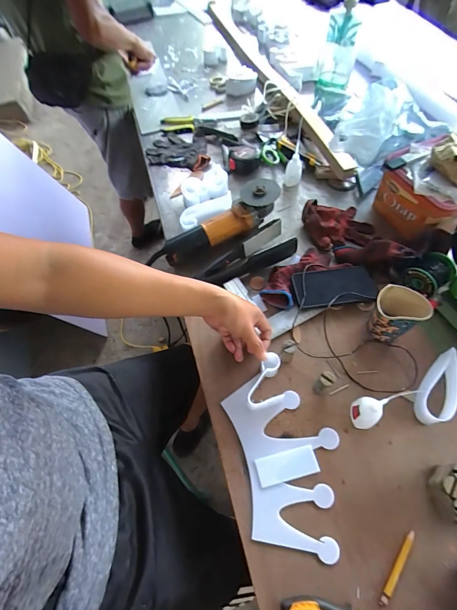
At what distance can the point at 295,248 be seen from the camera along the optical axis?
2.247 feet

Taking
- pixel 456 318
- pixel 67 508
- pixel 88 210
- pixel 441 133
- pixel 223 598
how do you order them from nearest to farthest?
pixel 67 508, pixel 223 598, pixel 456 318, pixel 441 133, pixel 88 210

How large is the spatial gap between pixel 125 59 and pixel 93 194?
34.96 inches

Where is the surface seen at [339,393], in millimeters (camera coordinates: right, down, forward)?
(189, 151, 538)

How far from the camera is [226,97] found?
3.243ft

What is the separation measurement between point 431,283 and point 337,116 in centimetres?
55.6

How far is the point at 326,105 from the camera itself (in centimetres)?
94.5

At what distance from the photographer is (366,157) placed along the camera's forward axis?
664mm

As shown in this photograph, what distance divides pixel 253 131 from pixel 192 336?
647 mm

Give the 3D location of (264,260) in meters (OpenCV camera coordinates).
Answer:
(0.077, -0.096, 0.679)

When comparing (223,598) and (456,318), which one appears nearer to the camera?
(223,598)

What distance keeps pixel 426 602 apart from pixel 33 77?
1339mm

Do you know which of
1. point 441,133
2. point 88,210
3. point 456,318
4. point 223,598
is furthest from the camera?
point 88,210

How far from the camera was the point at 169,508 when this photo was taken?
0.499 meters

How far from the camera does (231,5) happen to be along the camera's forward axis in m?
1.227

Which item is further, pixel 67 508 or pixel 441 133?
pixel 441 133

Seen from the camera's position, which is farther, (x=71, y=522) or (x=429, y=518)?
(x=429, y=518)

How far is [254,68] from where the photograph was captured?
3.305ft

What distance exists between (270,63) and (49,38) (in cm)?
68.3

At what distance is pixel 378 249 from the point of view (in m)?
0.631

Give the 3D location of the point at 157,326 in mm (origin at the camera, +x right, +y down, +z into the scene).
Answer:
(-320, 98, 1428)

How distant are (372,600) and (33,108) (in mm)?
2709

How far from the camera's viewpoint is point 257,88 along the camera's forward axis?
1.004 metres
